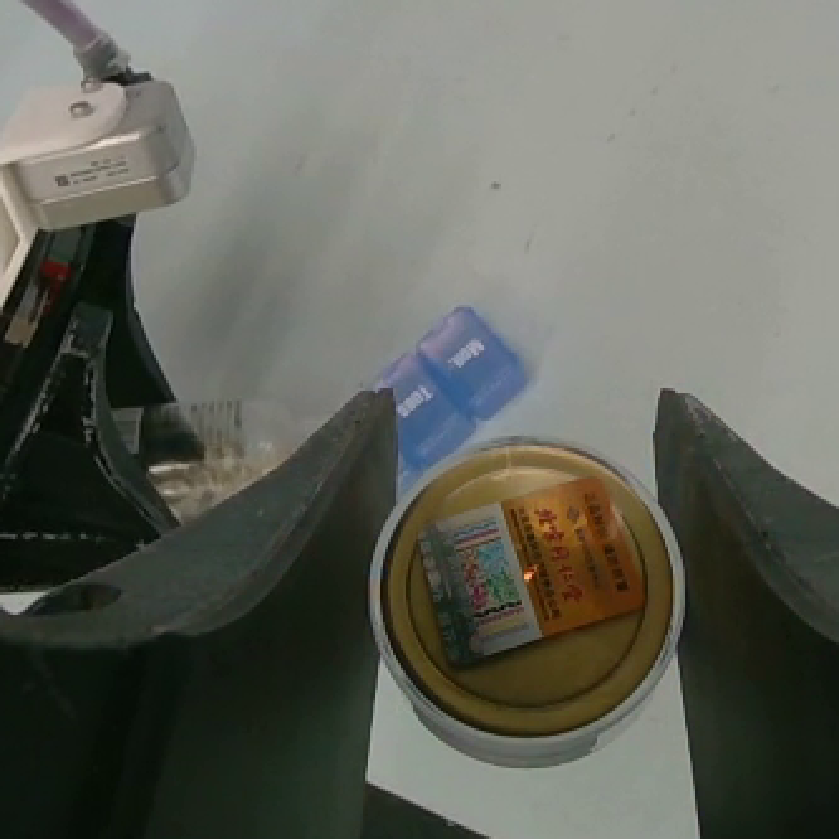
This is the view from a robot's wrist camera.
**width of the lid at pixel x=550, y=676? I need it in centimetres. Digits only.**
3.4

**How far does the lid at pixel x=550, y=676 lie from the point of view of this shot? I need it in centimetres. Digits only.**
11.2

